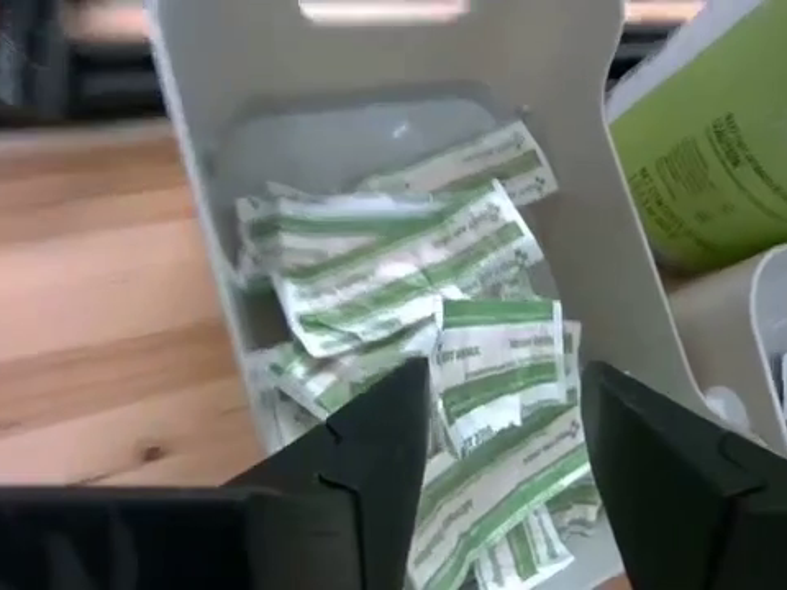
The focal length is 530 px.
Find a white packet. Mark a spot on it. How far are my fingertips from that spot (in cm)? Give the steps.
Where the fingertips would meet: at (510, 392), depth ≈ 11.0 cm
White packet: at (353, 297), depth ≈ 17.2 cm
Forward = object depth - fingertip depth = 17.2 - 11.0 = 6.2 cm
Right of the fingertips ≈ -4.5 cm
Down from the fingertips ≈ -2.0 cm
Total distance = √(forward² + right² + down²) = √(6.2² + (-4.5)² + (-2.0)²) = 7.9 cm
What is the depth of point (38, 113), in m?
0.151
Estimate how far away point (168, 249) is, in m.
0.180
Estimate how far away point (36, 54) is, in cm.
15.1
